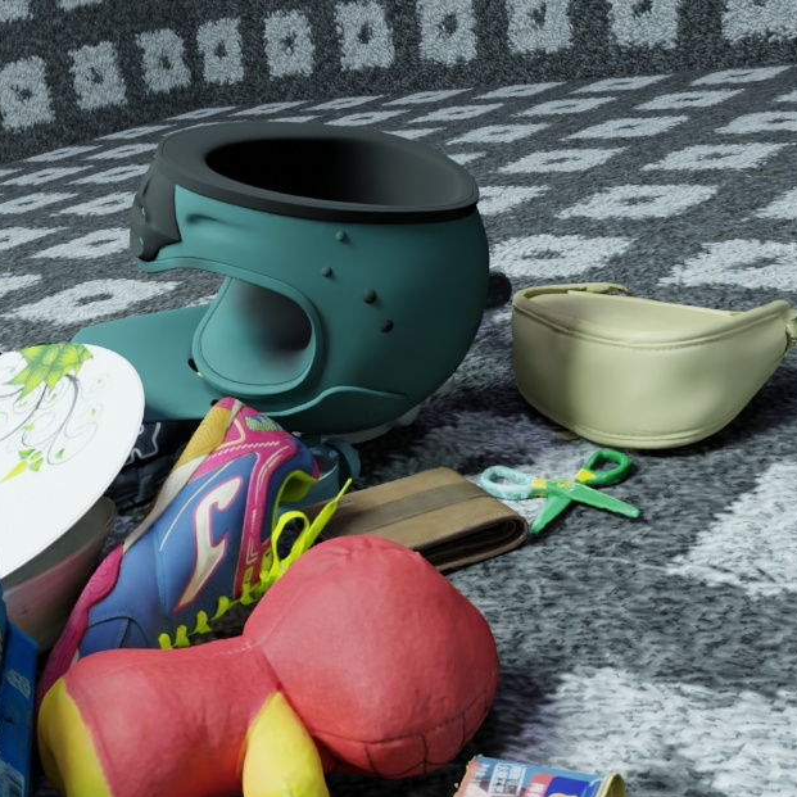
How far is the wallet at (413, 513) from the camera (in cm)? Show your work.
Endpoints: (345, 495), (524, 541)
Physical span ≈ 11.5 cm
Apparent span = √((524 − 345)² + (541 − 495)²) = 185 px
Focal length ≈ 1180 px
Distance = focal length × physical span ÷ apparent span = 1180 × 11.5 ÷ 185 = 73.4 cm
